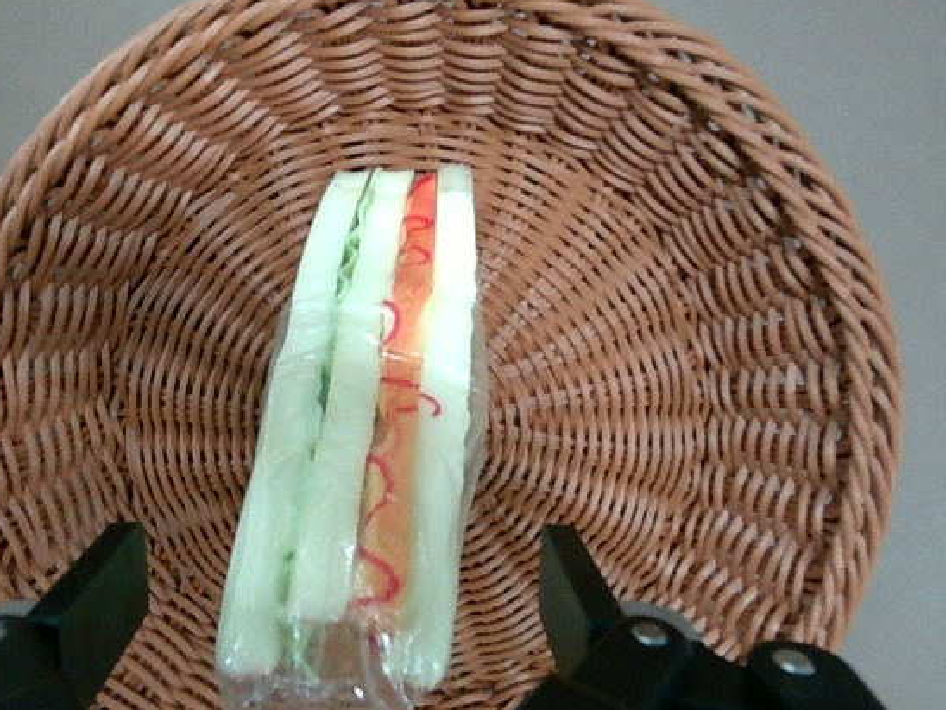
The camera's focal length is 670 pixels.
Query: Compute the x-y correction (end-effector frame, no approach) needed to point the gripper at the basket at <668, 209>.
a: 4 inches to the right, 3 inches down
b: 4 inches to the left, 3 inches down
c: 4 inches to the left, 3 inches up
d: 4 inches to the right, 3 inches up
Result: d: 4 inches to the right, 3 inches up
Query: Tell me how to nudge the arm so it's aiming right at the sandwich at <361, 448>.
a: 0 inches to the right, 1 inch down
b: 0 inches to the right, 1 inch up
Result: b: 0 inches to the right, 1 inch up
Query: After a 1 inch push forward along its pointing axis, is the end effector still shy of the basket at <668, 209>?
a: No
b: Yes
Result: b: Yes
